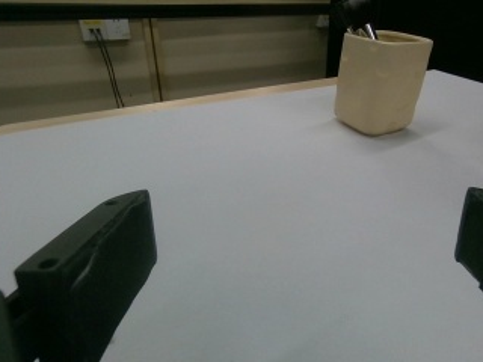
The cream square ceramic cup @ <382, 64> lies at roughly 35.0 centimetres from the camera.
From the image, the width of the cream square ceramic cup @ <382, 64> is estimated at 9.8 centimetres.
